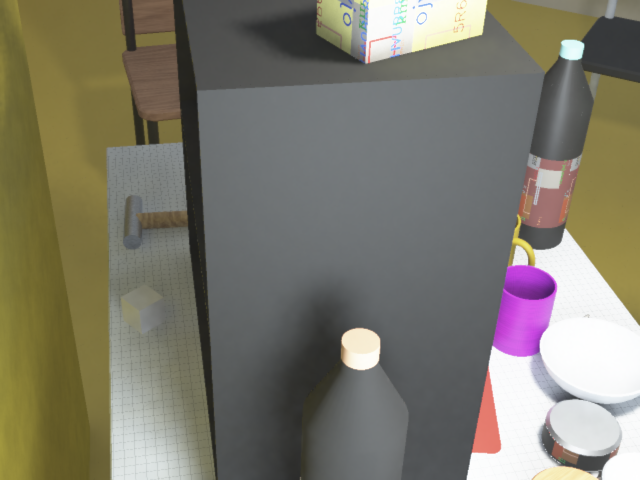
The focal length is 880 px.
**Depth estimate for the mug at (524, 315), please.**
43.1 inches

**Which is farther away in this picture, the block at (143, 309) or the can at (581, 435)?**
the block

**Does the bottle at (555, 149) sit beyond the 100 inches mark from the camera?**
no

**Does the camera see the surface at (552, 367) from a shorter distance than the surface at (419, 375)?**
no

**Depth-wise, which is further back, the surface at (173, 283) or the surface at (278, 438)?**
the surface at (173, 283)

**Measure the mug at (524, 315) to the block at (143, 309), straight line.**
19.0 inches

**Can you tell how far the surface at (539, 316) is from the camera?**
43.2 inches

**Which is the far one, the surface at (629, 304) or the surface at (634, 140)?**
the surface at (634, 140)

